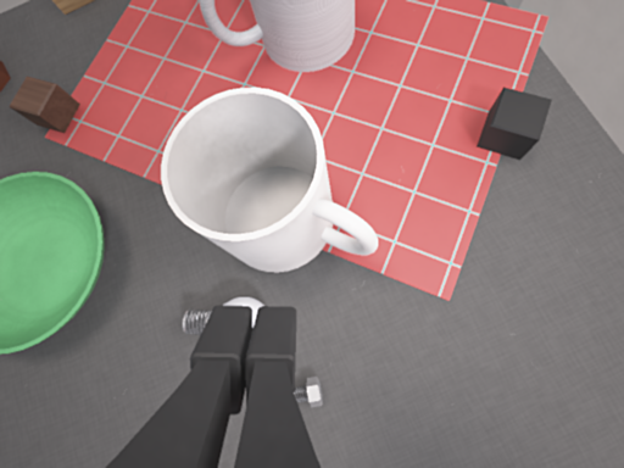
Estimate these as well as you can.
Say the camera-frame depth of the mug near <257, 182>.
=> 28.7 cm
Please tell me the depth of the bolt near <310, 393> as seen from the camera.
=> 23.5 cm
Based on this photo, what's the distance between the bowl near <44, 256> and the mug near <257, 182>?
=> 17.8 cm
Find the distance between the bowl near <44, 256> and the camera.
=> 29.3 cm
